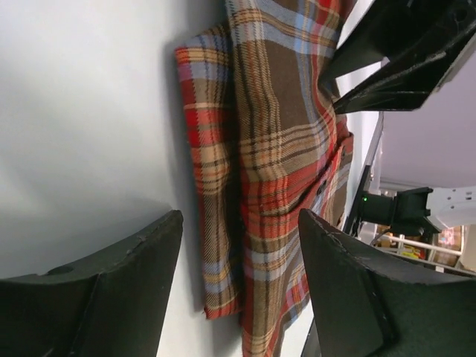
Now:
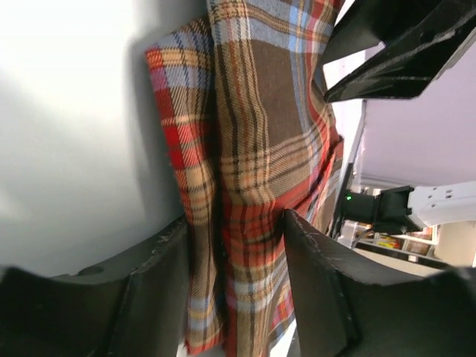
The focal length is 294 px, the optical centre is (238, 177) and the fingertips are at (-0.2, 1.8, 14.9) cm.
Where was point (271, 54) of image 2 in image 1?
[280, 53]
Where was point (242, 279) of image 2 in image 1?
[259, 249]
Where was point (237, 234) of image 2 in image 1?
[254, 208]
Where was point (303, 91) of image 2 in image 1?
[308, 88]
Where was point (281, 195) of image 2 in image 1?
[292, 173]
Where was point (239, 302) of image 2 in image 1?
[255, 271]
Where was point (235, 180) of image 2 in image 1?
[252, 159]
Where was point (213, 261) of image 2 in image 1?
[223, 231]
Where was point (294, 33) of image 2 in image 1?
[299, 36]
